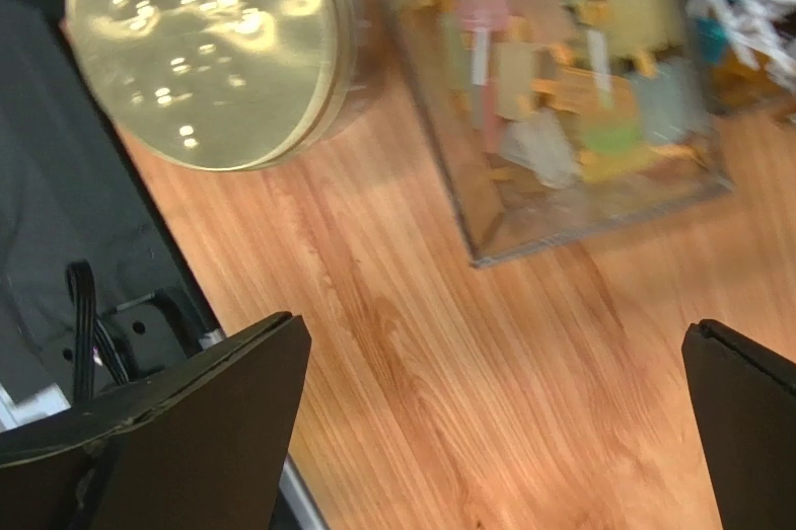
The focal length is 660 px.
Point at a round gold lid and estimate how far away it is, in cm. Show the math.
Position in the image: (208, 6)
Opposite edges: (69, 34), (350, 34)
Span in pixels = 350 - 69 = 281 px
Physical span ≈ 8.6 cm
Depth = focal length * physical span / span in pixels = 660 * 8.6 / 281 = 20.2 cm
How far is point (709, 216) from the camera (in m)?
0.254
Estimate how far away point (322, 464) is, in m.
0.310
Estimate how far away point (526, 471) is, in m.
0.297
